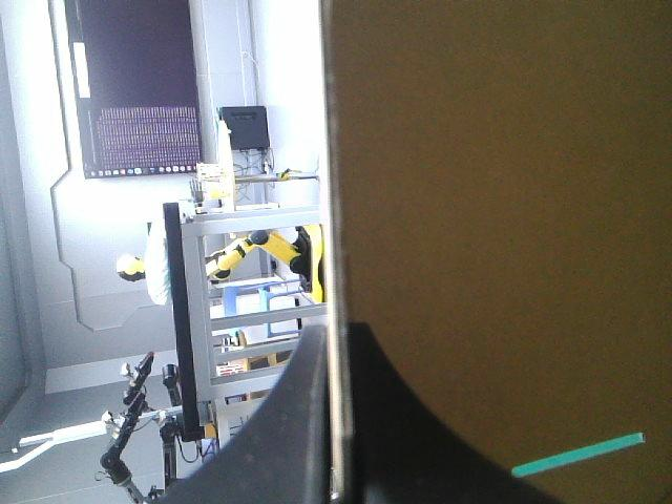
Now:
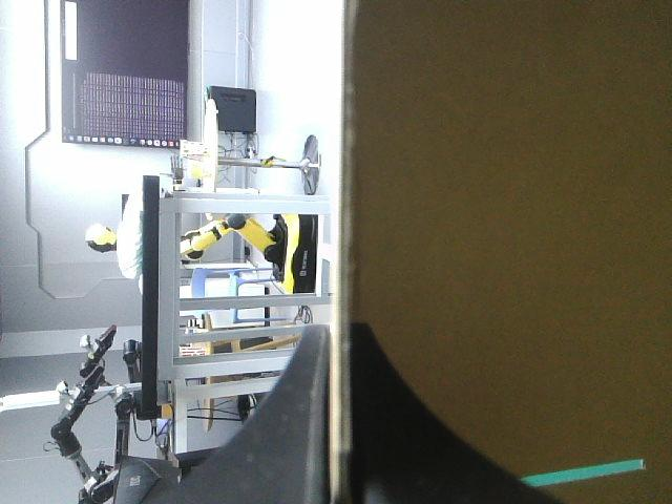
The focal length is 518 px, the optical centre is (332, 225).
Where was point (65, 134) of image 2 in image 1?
[87, 171]
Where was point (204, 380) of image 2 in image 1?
[244, 397]
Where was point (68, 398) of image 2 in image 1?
[114, 427]
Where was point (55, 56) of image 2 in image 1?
[69, 96]
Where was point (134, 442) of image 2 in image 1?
[182, 464]
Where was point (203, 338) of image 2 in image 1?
[239, 355]
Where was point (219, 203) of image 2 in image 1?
[240, 221]
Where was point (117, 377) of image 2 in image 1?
[159, 402]
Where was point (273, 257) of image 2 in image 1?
[299, 269]
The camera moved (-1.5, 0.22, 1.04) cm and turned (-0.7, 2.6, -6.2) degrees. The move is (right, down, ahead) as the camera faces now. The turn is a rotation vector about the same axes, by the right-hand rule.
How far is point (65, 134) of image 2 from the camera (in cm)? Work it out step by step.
In image 1: (87, 171)
Lens distortion: small
Without the rotation = (87, 171) rotated by (0.7, -2.6, 6.2) degrees = (65, 135)
Shift in y = 135 - 134 = 1 px, too small to triangulate
Depth: about 502.9 cm
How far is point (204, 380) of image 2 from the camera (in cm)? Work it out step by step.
In image 1: (244, 397)
Lens distortion: small
Without the rotation = (244, 397) rotated by (0.7, -2.6, 6.2) degrees = (202, 380)
Shift in x = 202 - 204 = -2 px, too small to triangulate
Depth: about 196.9 cm
